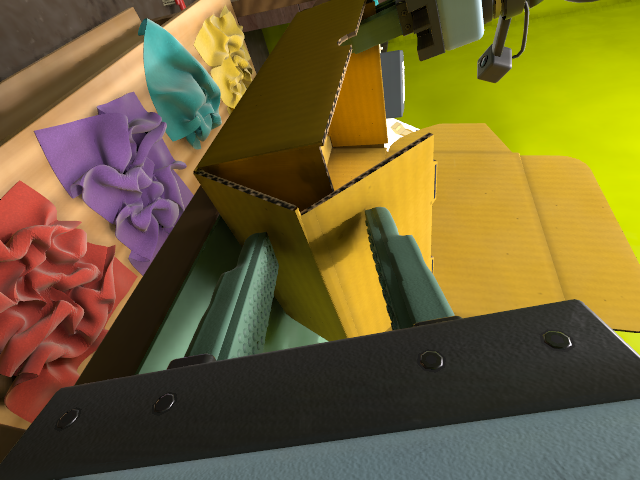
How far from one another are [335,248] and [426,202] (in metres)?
0.060

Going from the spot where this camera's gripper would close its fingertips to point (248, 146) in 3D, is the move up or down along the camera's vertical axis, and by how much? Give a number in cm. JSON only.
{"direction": "up", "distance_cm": 4.5}

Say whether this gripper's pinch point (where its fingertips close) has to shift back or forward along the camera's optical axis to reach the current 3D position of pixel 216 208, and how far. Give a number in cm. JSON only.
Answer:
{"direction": "forward", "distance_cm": 2.6}

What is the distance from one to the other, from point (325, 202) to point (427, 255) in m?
0.106

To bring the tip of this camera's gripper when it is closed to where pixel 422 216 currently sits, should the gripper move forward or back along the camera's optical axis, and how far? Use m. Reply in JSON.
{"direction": "forward", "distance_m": 0.026}

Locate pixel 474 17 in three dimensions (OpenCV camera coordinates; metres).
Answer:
(0.111, -0.159, 0.233)

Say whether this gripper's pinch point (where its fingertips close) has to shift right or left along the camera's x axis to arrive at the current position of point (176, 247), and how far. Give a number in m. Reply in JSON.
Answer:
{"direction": "left", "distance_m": 0.078}

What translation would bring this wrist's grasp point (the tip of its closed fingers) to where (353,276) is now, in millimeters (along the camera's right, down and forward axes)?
(18, 20, 19)

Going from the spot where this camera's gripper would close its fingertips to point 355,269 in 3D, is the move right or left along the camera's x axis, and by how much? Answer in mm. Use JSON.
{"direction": "right", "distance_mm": 19}

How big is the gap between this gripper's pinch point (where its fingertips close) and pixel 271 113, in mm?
75

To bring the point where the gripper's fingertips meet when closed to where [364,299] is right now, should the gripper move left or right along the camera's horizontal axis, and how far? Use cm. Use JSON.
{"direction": "right", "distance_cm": 2.6}

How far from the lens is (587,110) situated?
1122 mm

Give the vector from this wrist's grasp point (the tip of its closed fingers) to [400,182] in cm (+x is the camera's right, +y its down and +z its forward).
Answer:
(3.7, -2.6, -0.2)

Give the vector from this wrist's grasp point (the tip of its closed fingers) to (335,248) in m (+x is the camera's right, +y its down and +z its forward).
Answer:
(0.007, 0.004, -0.003)

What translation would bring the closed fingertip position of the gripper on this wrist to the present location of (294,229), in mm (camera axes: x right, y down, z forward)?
(-10, -4, -17)

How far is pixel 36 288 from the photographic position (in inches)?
15.68

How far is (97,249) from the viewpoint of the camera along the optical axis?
0.485 m

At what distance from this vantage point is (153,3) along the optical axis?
1168 millimetres

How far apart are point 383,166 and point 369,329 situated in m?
0.123

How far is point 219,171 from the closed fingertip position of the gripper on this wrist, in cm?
6.1
